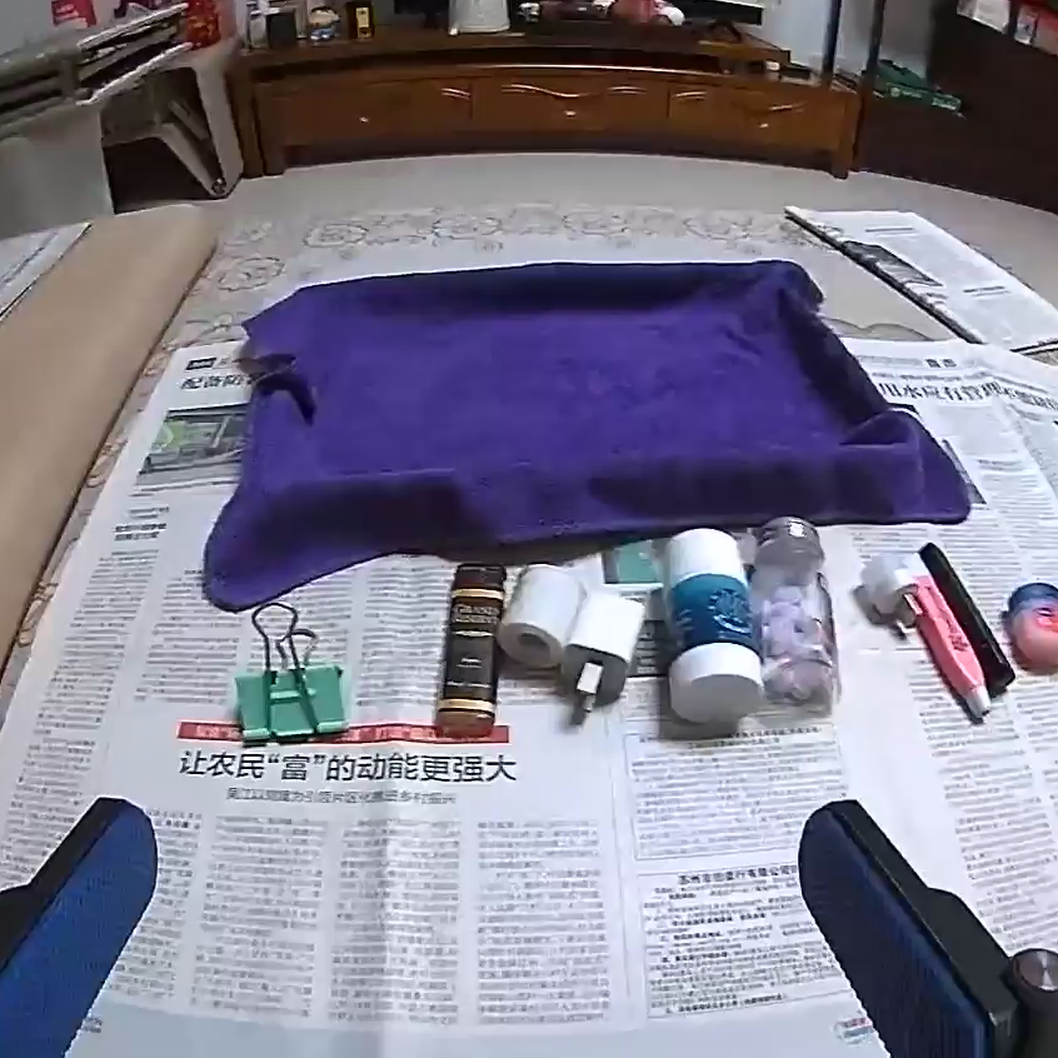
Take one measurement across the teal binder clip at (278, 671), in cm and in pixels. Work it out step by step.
Real span ≈ 4.0 cm
Opposite edges: (236, 676), (337, 666)
Apparent span = √((337 - 236)² + (676 - 666)²) = 101 px
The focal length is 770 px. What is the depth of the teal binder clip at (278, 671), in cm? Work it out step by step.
Distance = focal length · real span / apparent span = 770 · 4.0 / 101 = 30.5 cm
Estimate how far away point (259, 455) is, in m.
0.357
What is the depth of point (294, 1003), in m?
0.225
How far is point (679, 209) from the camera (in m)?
0.650
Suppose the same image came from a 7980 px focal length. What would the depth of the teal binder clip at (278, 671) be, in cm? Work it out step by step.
Distance = focal length · real span / apparent span = 7980 · 4.0 / 101 = 316.0 cm
